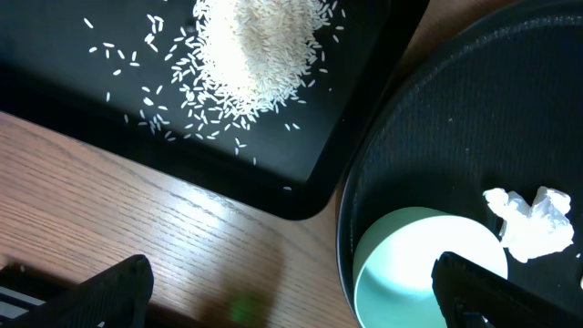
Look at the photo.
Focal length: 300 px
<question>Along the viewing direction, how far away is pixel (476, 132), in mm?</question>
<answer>243 mm</answer>
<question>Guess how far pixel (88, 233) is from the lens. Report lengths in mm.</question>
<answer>243 mm</answer>
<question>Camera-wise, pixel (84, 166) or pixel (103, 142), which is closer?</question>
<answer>pixel (103, 142)</answer>
